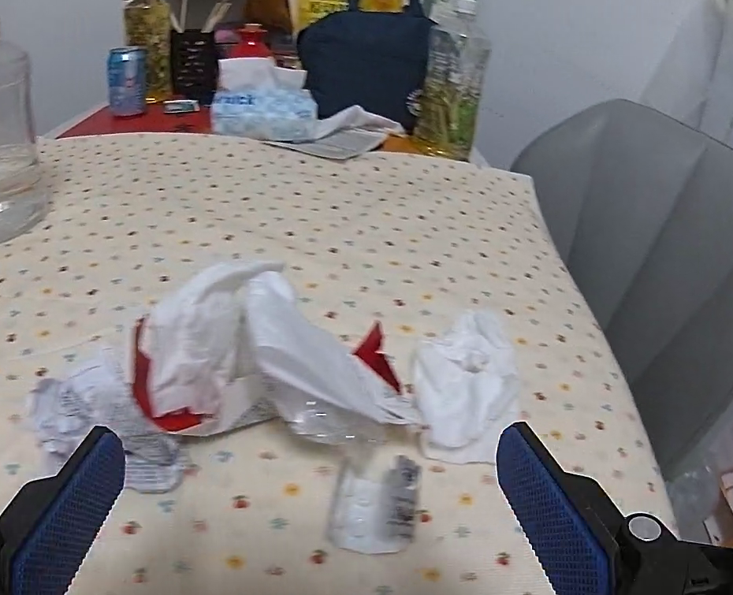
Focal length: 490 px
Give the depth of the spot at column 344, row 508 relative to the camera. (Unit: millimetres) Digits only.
218
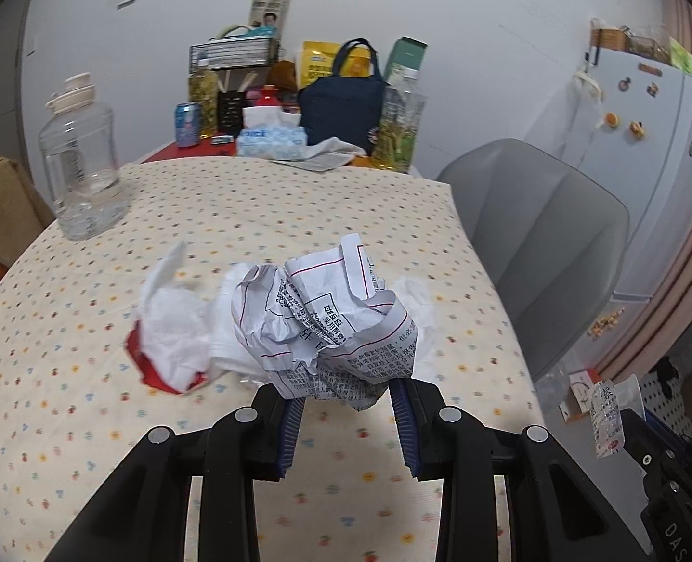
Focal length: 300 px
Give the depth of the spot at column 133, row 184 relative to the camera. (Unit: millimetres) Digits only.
425
